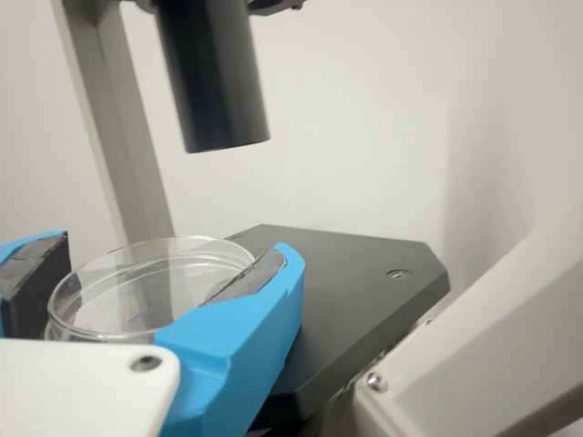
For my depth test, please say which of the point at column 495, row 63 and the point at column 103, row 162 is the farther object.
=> The point at column 495, row 63.
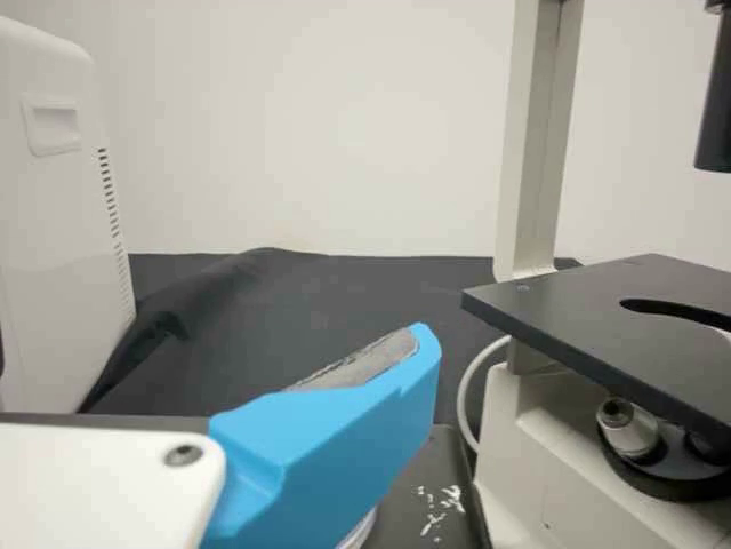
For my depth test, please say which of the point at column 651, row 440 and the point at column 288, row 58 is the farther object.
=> The point at column 288, row 58.
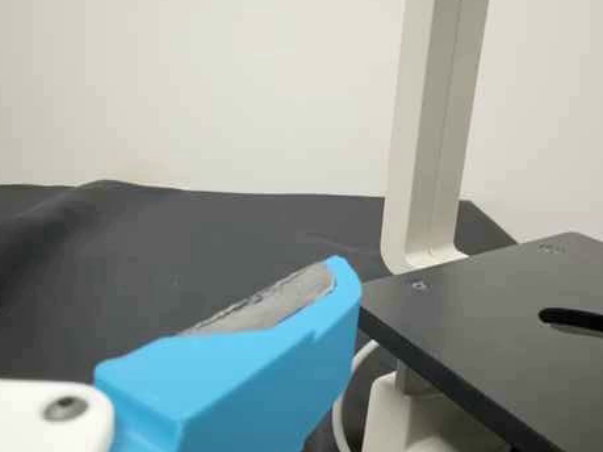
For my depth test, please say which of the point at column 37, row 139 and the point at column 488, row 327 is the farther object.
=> The point at column 37, row 139.
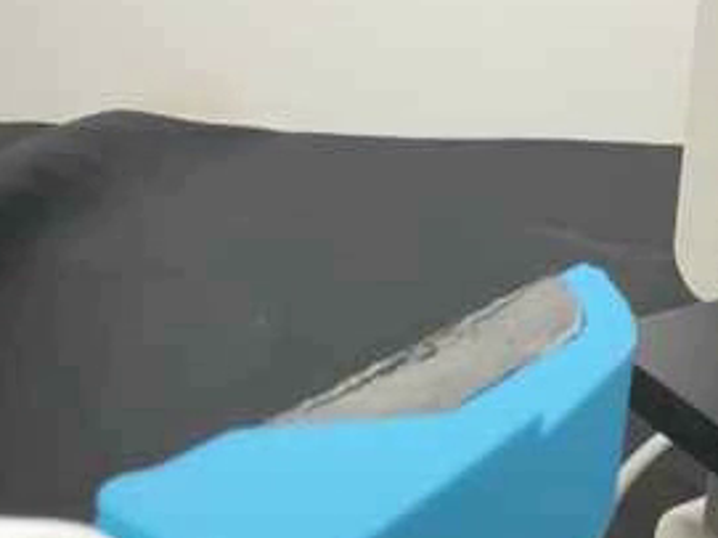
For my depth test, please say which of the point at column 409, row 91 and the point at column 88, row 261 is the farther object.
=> The point at column 409, row 91.
